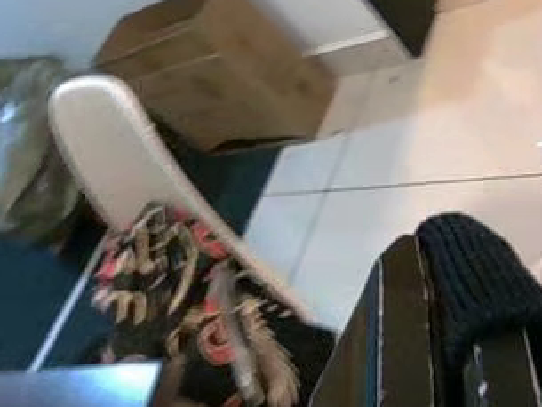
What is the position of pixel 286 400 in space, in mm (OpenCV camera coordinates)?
(17, 185, 690)

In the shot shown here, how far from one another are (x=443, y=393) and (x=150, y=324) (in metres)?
0.682

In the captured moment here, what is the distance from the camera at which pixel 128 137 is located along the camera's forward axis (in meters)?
0.731

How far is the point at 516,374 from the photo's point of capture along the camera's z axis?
0.232 ft

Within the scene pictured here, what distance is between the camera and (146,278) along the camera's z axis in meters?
0.748

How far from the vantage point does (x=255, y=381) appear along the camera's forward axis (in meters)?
0.711

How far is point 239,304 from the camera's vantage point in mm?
728

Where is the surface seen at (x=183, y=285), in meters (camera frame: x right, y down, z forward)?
(-0.085, 0.081, 0.743)

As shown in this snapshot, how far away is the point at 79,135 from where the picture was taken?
2.652 feet

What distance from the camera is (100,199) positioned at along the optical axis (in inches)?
34.40

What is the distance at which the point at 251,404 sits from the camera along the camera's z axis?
711 millimetres

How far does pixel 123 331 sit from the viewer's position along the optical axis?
2.416ft

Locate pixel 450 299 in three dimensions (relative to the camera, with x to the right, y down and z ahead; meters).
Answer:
(0.020, 0.011, 0.080)
